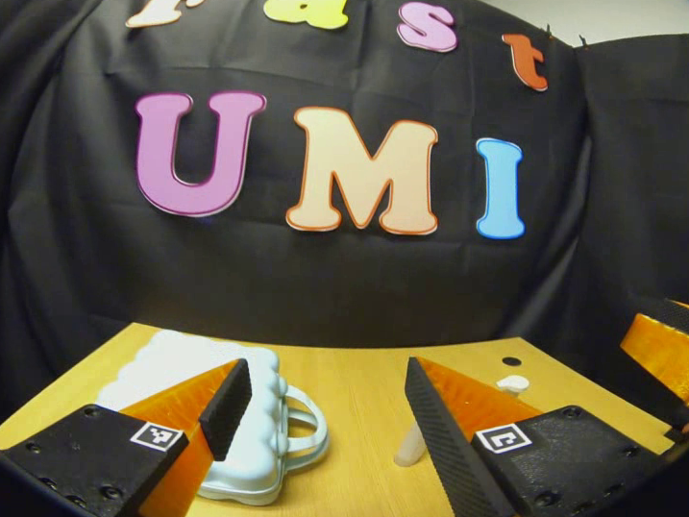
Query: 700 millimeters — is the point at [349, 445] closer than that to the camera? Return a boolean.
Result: True
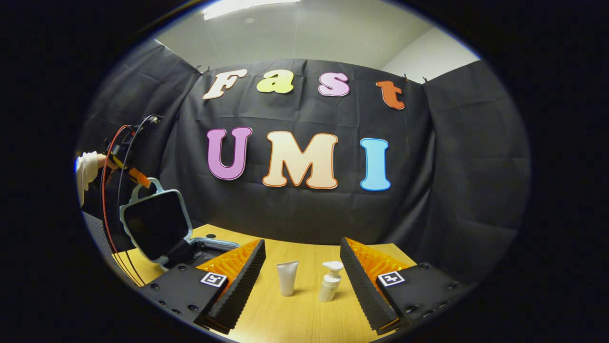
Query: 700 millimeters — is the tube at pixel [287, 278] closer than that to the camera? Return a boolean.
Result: True
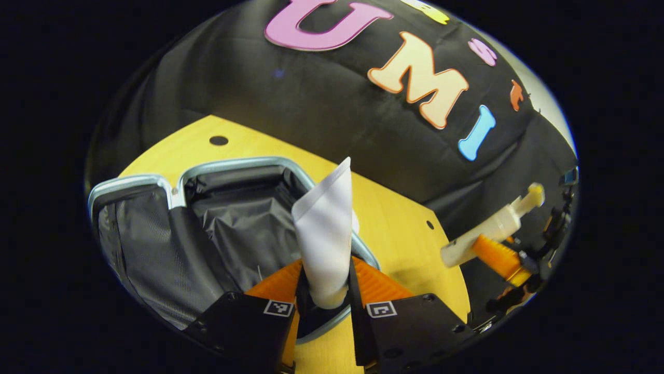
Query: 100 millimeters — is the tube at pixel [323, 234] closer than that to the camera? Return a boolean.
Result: True
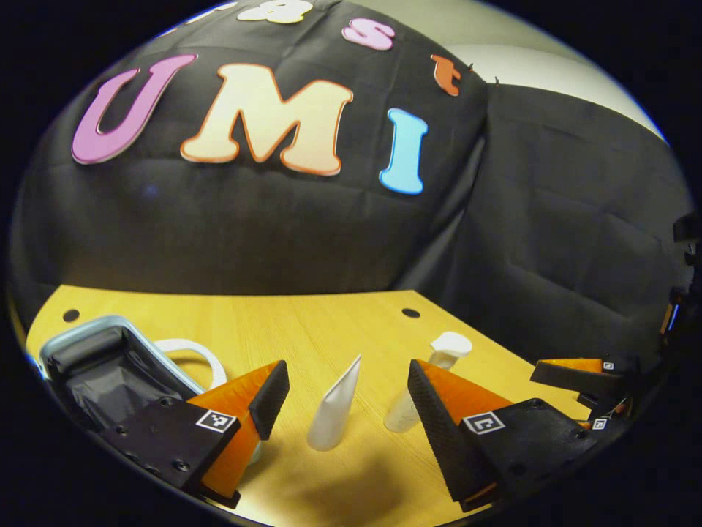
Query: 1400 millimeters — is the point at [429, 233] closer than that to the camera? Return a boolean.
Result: True
